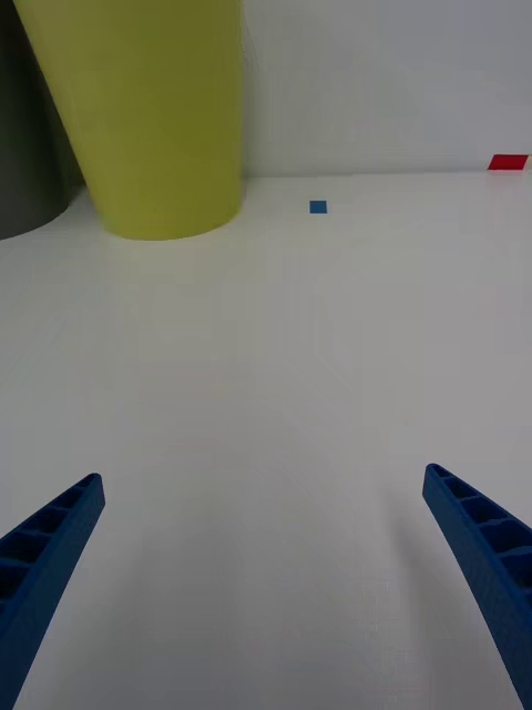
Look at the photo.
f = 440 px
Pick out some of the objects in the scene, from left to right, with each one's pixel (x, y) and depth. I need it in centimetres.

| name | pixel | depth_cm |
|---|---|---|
| yellow-green cup | [146, 94] | 34.8 |
| blue square | [319, 206] | 49.1 |
| red square | [510, 162] | 55.4 |

